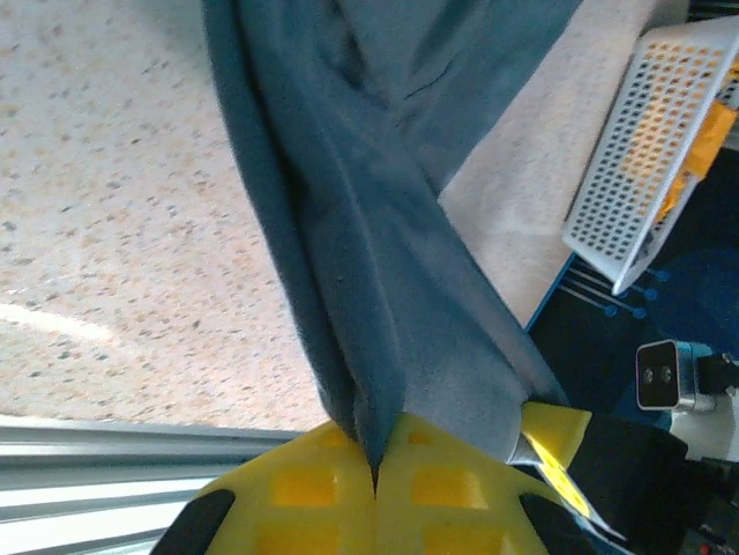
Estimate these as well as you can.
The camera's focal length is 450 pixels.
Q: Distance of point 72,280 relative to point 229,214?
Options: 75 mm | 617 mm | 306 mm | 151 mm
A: 75 mm
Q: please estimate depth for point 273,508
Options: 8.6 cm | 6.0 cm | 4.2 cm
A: 6.0 cm
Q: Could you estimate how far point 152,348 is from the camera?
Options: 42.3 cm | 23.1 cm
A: 23.1 cm
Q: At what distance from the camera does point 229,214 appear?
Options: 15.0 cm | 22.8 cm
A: 22.8 cm
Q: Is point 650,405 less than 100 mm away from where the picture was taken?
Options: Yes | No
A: No
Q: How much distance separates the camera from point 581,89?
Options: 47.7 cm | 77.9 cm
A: 47.7 cm
